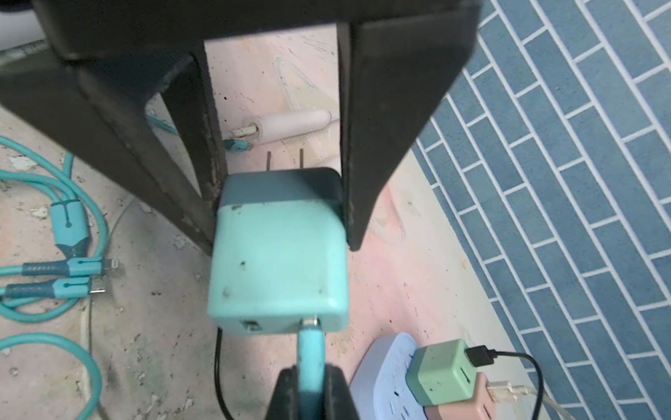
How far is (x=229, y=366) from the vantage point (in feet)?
0.699

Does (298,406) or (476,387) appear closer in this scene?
(298,406)

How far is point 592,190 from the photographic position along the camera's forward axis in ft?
1.797

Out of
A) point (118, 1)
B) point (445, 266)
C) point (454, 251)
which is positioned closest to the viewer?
point (118, 1)

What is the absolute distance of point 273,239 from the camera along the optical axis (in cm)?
9.9

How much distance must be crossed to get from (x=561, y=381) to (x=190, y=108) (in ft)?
2.325

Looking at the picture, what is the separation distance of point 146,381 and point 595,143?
0.627 m

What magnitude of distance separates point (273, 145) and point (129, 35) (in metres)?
0.289

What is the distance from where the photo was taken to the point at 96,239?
0.180 meters

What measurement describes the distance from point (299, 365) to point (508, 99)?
608 mm

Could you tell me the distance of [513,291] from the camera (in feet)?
2.062

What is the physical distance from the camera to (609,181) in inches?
21.09

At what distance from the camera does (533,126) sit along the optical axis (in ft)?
1.868

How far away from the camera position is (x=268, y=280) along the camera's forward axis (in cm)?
9.4

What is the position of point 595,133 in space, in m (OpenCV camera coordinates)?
(0.380, -0.108, 0.533)

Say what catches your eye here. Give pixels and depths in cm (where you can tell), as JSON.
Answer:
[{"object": "teal adapter", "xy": [278, 263], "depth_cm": 9.6}, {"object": "teal cable", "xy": [309, 345]}]

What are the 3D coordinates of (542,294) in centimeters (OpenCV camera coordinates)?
(33.9, 12.8, 60.6)

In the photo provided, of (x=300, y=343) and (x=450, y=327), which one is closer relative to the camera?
(x=300, y=343)
